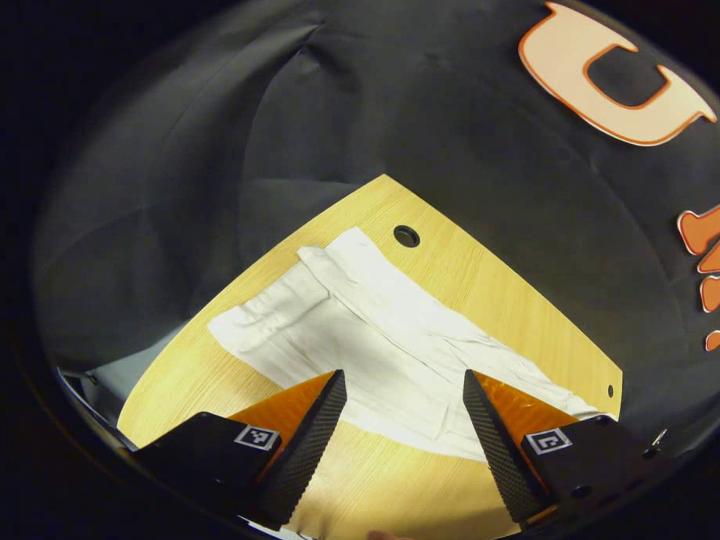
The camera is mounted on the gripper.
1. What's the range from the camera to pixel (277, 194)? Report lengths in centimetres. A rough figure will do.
About 58 centimetres
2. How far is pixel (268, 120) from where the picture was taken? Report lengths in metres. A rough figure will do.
About 0.41 metres
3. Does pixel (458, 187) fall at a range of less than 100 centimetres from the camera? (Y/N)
Y
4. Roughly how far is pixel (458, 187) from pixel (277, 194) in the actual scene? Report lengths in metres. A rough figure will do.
About 0.42 metres
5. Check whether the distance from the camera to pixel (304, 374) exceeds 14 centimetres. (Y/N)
Y
